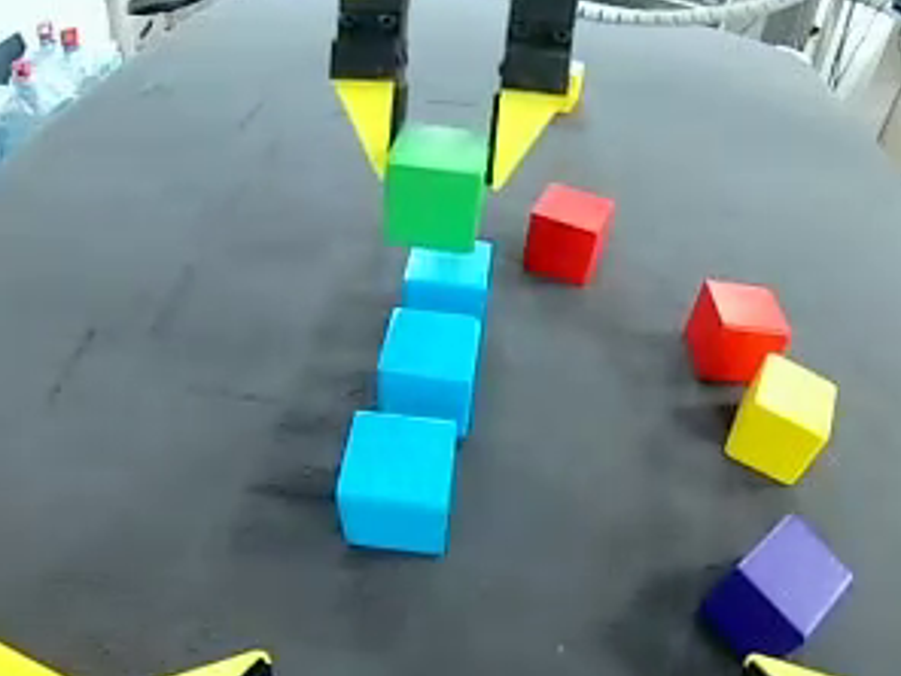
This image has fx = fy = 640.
To approach the green cube located at column 436, row 165 from the side away from the yellow cube located at column 783, row 424, do I come in from the left or right, in the camera view?

Left

Once the picture is given a quarter turn to the left, is the red cube located at column 735, row 327 positioned lower or higher than the green cube located at column 436, row 165?

Higher

If the purple cube located at column 774, row 598 slides left in the image, does the sideways gap between it and the blue cube located at column 397, row 470 get smaller?

Yes

